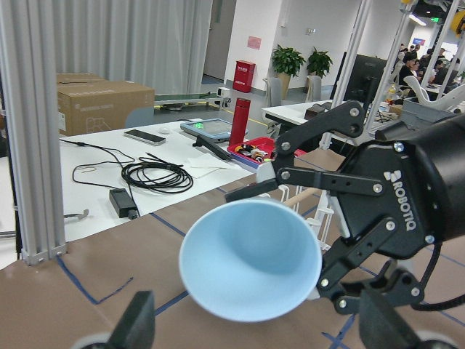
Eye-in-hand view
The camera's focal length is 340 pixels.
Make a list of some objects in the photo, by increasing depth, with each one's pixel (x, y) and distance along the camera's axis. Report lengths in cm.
- black power adapter: [124, 206], 88.9 cm
- coiled black cable: [179, 181], 111.8 cm
- black smartphone: [136, 134], 142.5 cm
- red cylinder: [240, 120], 145.0 cm
- blue tablet device: [219, 130], 159.4 cm

